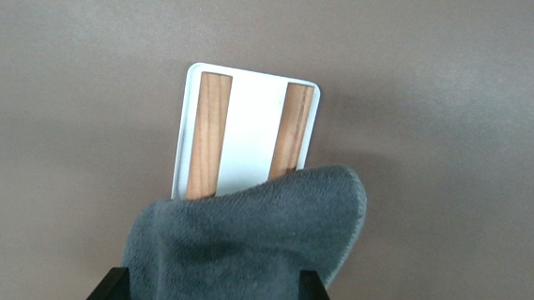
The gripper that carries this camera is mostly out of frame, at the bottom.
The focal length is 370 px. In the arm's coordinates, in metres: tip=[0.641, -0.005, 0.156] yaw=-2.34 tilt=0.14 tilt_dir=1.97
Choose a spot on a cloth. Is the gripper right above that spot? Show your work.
Cloth: pixel (216, 263)
Spot straight below the gripper: (220, 262)
Offset right in the image ≈ -0.002 m
Offset up in the image ≈ -0.001 m
Image right, in the arm's axes = (cos(yaw), sin(yaw)) = (cos(-2.34), sin(-2.34)) = (-0.696, -0.718)
Image up, in the arm's axes = (-sin(yaw), cos(yaw)) = (0.718, -0.696)
Move = offset right · image right + offset up · image up = -0.002 · (-0.696, -0.718) + (-0.001) · (0.718, -0.696) = (0.001, 0.002) m
Goal = tip + move = (0.641, -0.005) + (0.001, 0.002) = (0.642, -0.003) m
Length of the move = √(0.001² + 0.002²) = 0.002 m
Lined up (within 0.02 m)? 0.002 < 0.02, so yes
